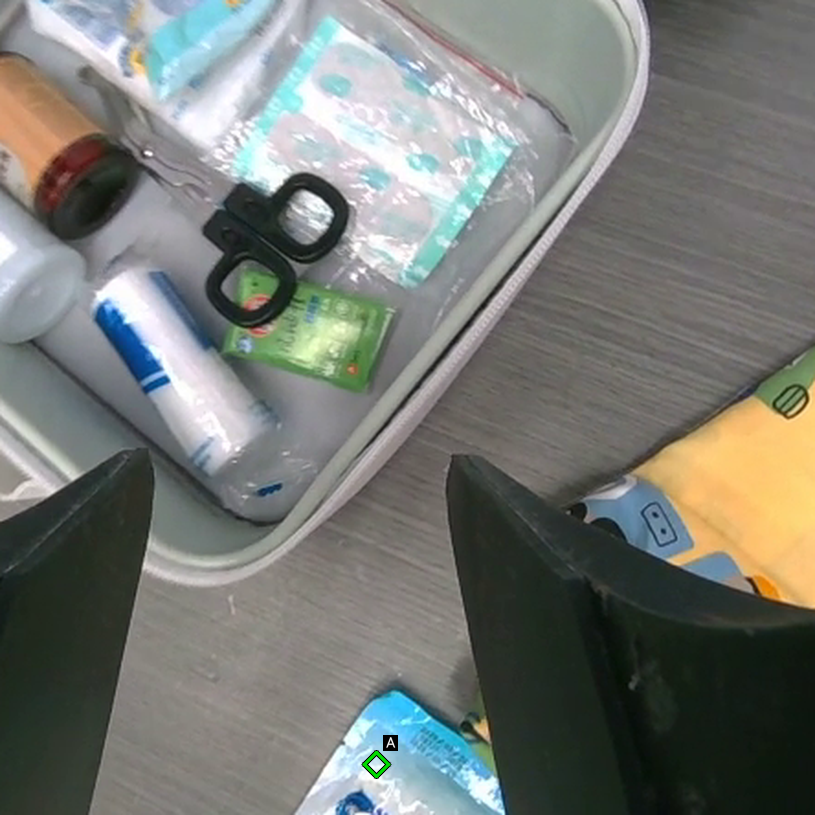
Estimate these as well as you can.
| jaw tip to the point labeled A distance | 0.18 m |
